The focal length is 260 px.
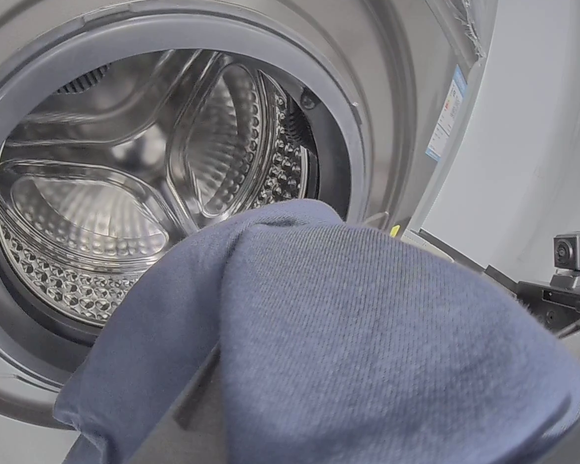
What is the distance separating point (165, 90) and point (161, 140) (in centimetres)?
7.9

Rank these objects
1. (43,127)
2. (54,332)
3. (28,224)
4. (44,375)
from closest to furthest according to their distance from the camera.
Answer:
(44,375) < (54,332) < (43,127) < (28,224)

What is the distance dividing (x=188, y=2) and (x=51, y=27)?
58 mm

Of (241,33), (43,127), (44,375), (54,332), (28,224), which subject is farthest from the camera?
(28,224)

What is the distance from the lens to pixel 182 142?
1.242ft

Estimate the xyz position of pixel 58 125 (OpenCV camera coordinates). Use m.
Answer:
(-0.319, -0.142, 0.249)

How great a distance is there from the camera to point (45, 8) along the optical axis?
0.046m

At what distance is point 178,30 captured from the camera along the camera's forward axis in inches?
3.17

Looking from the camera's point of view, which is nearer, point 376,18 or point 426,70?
point 376,18

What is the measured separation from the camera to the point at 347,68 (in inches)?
6.12

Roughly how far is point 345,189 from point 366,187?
0.072ft

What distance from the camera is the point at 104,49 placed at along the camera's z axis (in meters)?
0.067

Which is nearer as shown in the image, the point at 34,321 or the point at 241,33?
the point at 241,33

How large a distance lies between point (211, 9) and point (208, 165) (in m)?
0.379

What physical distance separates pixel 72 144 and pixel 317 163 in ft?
1.134

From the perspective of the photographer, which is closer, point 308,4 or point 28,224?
point 308,4

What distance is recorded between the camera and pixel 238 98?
1.424 ft

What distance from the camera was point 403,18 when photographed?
14.8 cm

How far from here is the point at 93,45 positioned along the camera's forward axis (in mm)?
64

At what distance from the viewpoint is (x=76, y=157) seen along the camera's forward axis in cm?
29.0

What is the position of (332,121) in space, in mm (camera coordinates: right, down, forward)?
(32, -78, 173)

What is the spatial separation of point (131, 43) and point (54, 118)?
320 mm

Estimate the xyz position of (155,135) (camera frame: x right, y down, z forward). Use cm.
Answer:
(-20.4, -14.5, 34.1)
